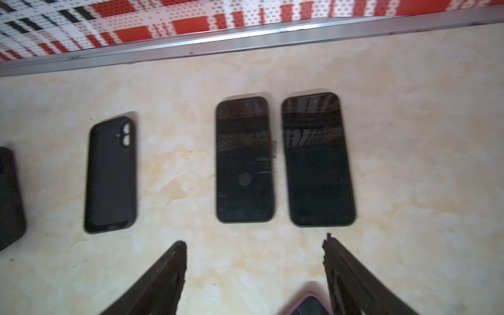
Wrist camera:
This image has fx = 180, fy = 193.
Was the camera aimed too far right to have the phone case located at column 111, row 189 centred?
Answer:
Yes
As the camera sees it, are both 'the gripper isn't left of the purple-edged phone' and 'the purple-edged phone isn't right of the gripper' true?
Answer:
No
From the camera's view, which side of the gripper is the purple-edged phone not on, left or right?
Answer:
Left
